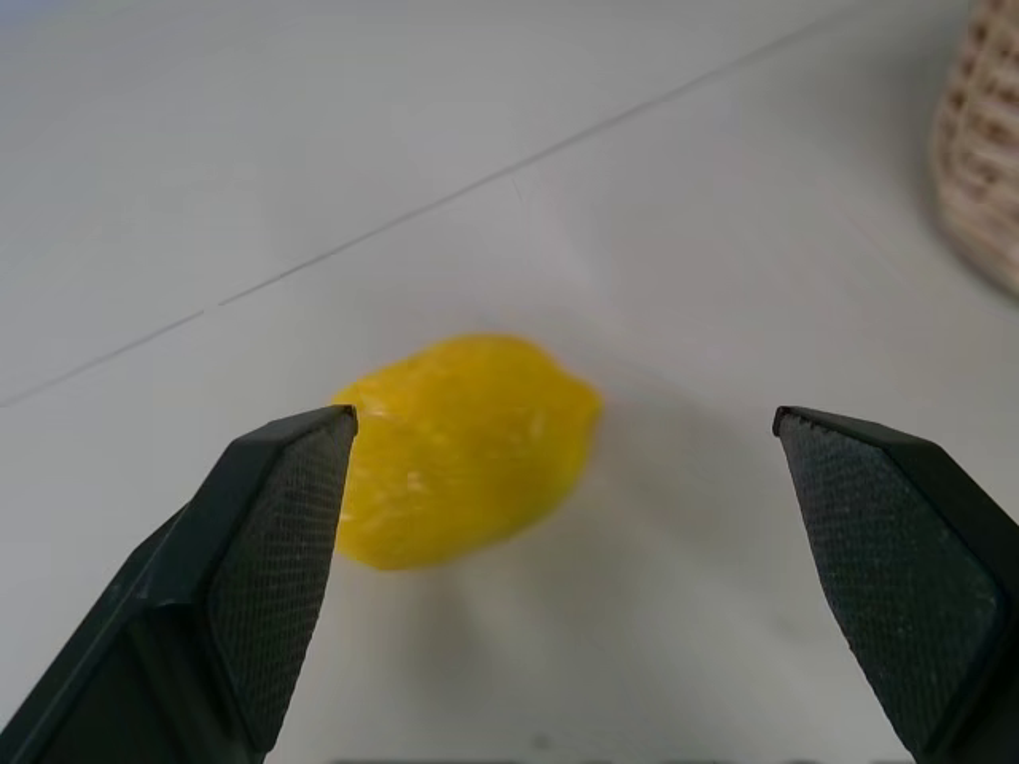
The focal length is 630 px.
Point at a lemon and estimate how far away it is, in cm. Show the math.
Location: (465, 448)
Edges: (465, 336), (470, 551)
Size in the image = √((470 - 465)² + (551 - 336)²) = 215 px
Physical size ≈ 5.1 cm
Depth = focal length · physical size / size in the image = 630 · 5.1 / 215 = 14.9 cm
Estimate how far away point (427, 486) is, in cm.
13.8
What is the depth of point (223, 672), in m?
0.061
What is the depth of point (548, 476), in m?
0.143
